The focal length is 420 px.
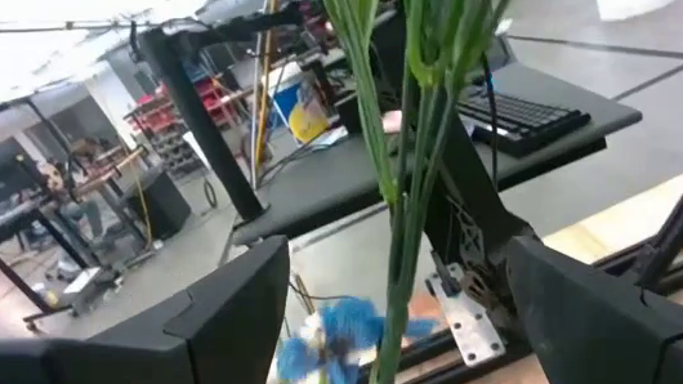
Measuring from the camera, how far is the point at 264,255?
0.305ft

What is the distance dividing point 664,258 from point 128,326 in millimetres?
548

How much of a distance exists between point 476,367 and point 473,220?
20.0cm

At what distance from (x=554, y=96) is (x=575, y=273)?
94.4cm

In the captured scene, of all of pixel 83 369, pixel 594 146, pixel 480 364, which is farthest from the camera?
pixel 594 146

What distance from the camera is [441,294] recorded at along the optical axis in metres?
0.63

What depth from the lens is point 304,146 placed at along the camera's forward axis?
1.06m

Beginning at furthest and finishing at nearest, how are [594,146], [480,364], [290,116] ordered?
[290,116] > [594,146] > [480,364]

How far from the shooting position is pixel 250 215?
840mm

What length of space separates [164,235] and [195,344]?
14.911ft

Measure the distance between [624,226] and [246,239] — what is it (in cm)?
63.2

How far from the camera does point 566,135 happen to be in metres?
0.74

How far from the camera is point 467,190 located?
425 millimetres

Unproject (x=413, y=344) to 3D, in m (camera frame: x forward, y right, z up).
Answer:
(0.581, 0.100, -0.212)

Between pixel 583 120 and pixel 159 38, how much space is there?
76.6cm

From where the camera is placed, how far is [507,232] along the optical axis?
1.446ft

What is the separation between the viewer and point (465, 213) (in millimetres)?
435

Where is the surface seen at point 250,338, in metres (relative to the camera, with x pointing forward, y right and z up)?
(0.080, -0.017, -0.028)

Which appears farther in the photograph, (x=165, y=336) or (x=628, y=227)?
(x=628, y=227)

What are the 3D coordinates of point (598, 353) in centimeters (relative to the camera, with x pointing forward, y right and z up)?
(7.0, 4.4, -2.8)

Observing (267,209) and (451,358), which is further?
(267,209)

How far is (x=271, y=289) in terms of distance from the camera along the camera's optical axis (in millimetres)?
91
